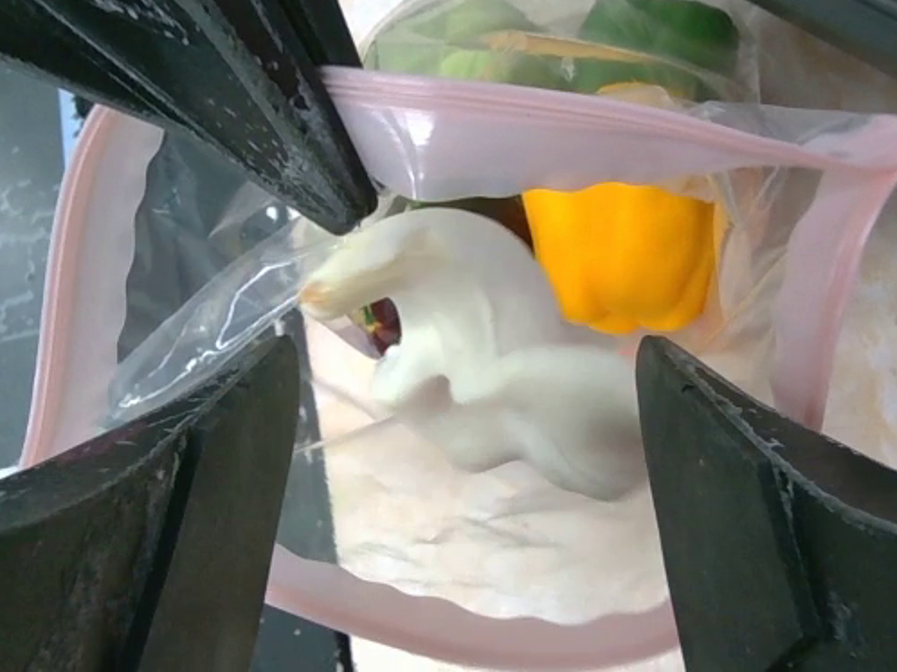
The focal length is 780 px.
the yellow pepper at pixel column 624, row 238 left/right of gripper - right
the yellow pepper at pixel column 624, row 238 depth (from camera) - 260 mm
